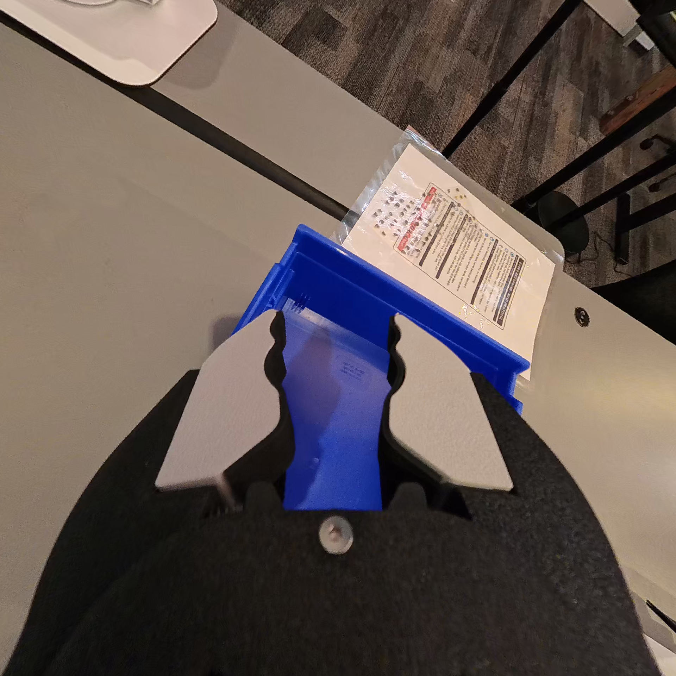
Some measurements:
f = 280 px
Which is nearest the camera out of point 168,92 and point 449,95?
point 168,92
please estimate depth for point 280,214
0.302 metres
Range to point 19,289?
0.219 metres
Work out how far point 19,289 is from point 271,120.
0.289 metres
